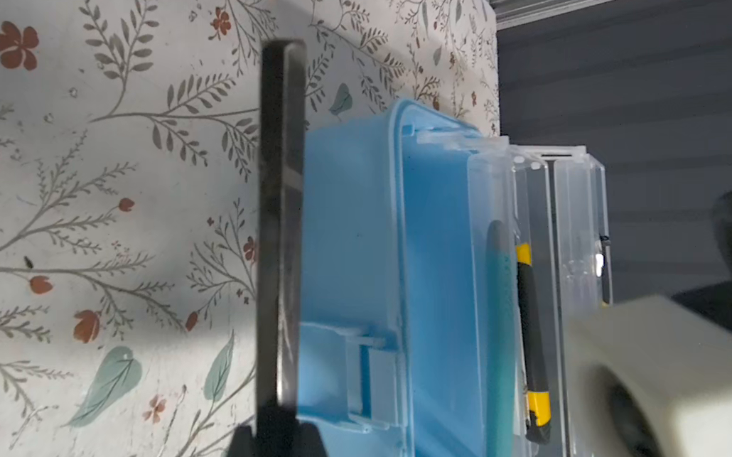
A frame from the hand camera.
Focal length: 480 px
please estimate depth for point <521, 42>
The camera sees point <521, 42> at a depth of 72.9 cm.
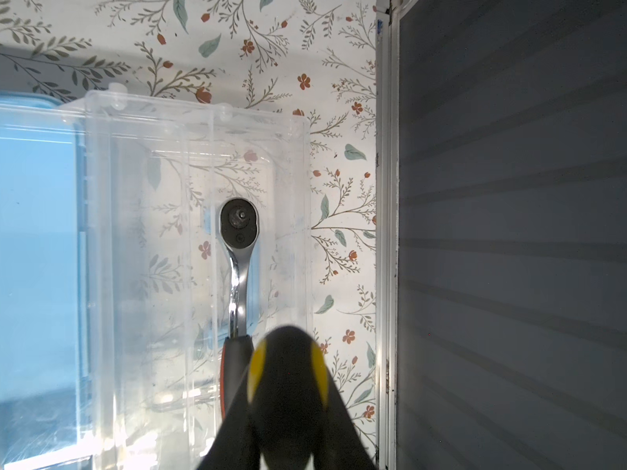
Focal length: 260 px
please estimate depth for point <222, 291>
The camera sees point <222, 291> at a depth of 27.2 cm.
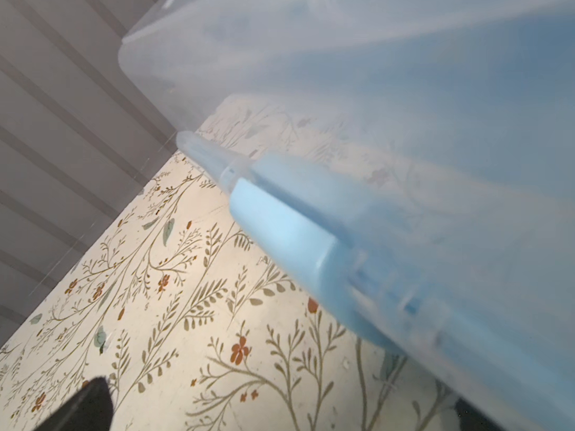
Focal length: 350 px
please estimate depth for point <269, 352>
The camera sees point <269, 352> at a depth of 17.9 cm.
